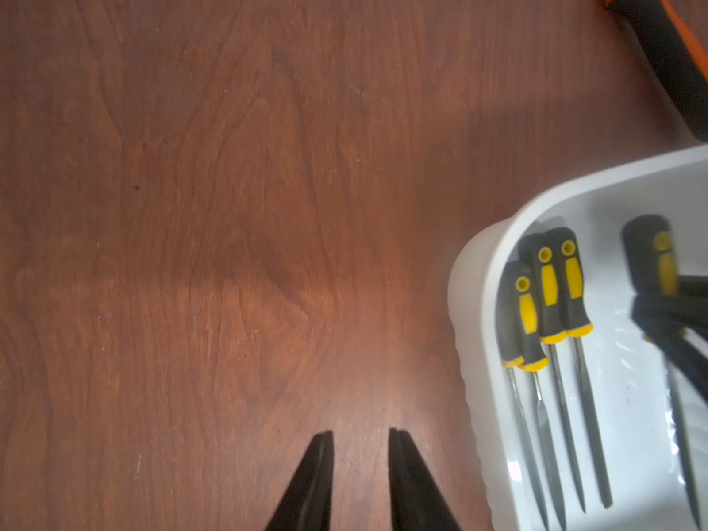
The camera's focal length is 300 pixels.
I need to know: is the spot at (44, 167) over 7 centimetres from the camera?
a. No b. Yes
b
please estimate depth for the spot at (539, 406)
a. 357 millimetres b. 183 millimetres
b
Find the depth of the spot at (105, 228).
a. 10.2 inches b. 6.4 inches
b
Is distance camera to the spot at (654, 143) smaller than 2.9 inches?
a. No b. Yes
a
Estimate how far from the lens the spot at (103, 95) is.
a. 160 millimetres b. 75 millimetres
a
